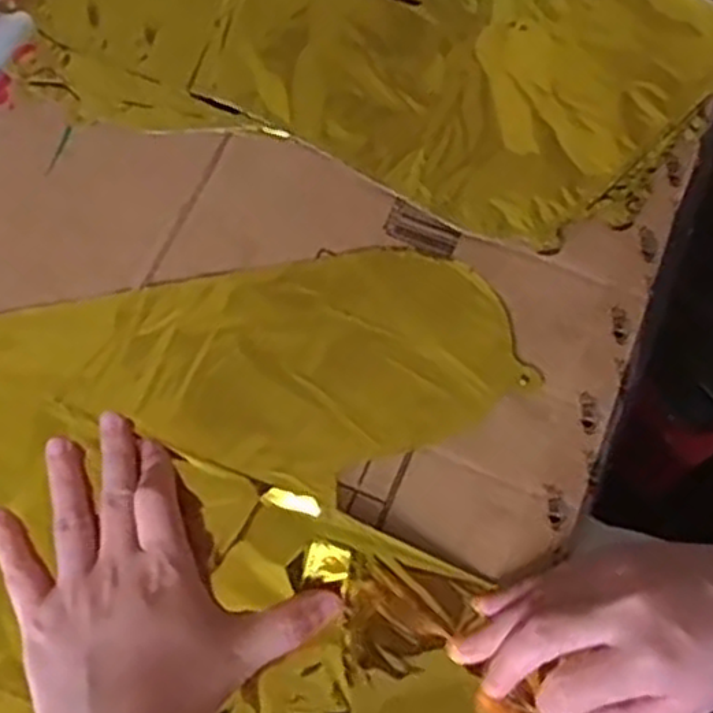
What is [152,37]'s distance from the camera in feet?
1.760

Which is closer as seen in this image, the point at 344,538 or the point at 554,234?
the point at 344,538

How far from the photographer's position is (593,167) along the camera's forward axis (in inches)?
19.84

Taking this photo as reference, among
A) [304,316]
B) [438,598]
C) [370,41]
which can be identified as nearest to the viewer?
[438,598]

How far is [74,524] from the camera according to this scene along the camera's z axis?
417mm

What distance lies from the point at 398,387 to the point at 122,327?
5.66 inches

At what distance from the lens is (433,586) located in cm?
41.8

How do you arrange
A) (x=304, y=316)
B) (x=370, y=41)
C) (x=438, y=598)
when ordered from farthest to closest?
(x=370, y=41) > (x=304, y=316) > (x=438, y=598)

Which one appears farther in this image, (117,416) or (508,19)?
(508,19)

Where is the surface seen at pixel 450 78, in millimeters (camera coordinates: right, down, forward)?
(54, -159, 517)

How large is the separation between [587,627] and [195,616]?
164mm

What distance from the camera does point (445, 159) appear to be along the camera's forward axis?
50.1cm

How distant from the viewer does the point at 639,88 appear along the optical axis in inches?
20.57

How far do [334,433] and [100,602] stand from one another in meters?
0.130

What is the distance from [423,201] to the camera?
0.494m

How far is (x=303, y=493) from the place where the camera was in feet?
1.422

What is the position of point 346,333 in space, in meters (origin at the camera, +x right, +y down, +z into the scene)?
(-0.004, -0.012, 0.465)

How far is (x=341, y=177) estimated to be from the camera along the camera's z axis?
1.637ft

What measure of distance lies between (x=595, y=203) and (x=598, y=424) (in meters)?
0.125

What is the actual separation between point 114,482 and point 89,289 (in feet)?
0.363

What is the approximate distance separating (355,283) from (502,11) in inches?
7.92

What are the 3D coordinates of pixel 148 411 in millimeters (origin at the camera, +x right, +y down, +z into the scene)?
(-101, 27, 451)

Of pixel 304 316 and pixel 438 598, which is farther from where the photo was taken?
pixel 304 316
